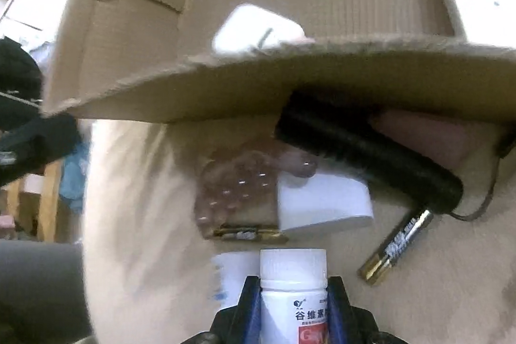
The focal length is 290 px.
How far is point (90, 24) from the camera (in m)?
0.116
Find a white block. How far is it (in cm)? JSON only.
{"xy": [323, 206], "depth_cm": 12.2}
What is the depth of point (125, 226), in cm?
20.9
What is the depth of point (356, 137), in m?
0.111
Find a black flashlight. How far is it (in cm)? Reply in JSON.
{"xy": [368, 156], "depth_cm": 11.4}
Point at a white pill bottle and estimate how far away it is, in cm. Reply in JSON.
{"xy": [292, 310], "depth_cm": 10.3}
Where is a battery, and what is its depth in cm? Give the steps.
Location: (396, 246)
Edge pixels: (364, 281), (426, 209)
Span in the image = sqrt((426 - 364)^2 + (281 - 209)^2) = 95 px
Actual span: about 4.4 cm
Depth = focal length * actual span / span in the image = 290 * 4.4 / 95 = 13.4 cm
